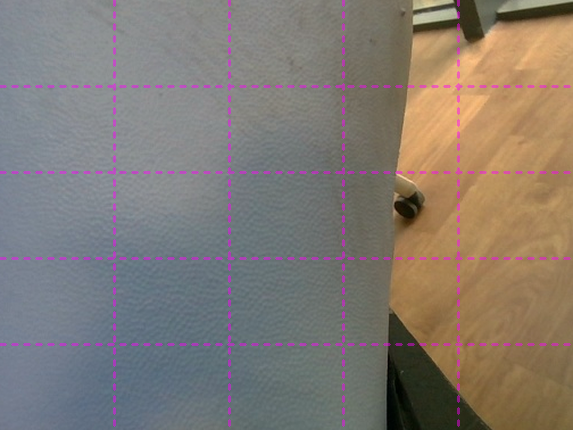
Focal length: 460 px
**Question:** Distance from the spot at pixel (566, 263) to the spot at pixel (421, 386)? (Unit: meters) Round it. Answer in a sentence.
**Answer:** The distance from the spot at pixel (421, 386) to the spot at pixel (566, 263) is 0.71m.

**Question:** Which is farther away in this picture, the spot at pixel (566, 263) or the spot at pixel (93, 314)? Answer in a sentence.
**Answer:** Checking the spot at pixel (566, 263) against the spot at pixel (93, 314), the farther from the camera turns out to be the spot at pixel (566, 263).

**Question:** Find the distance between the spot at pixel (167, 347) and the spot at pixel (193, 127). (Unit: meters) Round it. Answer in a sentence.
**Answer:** The vector from the spot at pixel (167, 347) to the spot at pixel (193, 127) has a length of 0.03m.

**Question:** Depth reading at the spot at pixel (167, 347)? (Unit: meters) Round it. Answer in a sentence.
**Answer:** The spot at pixel (167, 347) appears at a camera distance of 0.06m.

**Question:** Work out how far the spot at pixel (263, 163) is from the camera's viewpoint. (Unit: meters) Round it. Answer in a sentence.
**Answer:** Measured from the camera, the spot at pixel (263, 163) is 0.06m away.

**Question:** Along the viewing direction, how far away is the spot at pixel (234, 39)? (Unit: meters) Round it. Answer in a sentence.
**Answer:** Relative to the camera, the spot at pixel (234, 39) sits at a depth of 0.06m.

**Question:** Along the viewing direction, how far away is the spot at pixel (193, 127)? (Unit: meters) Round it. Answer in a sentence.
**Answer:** The range from the camera to the spot at pixel (193, 127) is 0.06m.

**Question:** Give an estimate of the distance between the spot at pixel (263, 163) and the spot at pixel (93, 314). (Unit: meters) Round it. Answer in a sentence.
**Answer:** The distance separating the spot at pixel (263, 163) and the spot at pixel (93, 314) is roughly 0.03m.

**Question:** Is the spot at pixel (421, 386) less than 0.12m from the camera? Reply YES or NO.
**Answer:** YES

